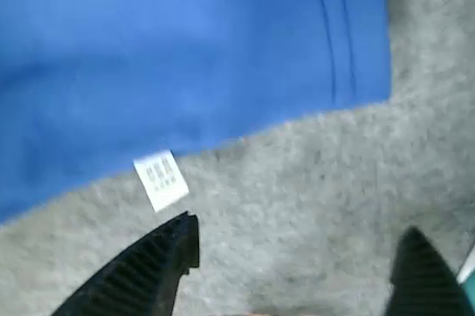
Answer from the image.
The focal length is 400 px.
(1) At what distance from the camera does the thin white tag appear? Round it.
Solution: 7 inches
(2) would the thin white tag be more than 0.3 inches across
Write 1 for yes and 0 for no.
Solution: 1
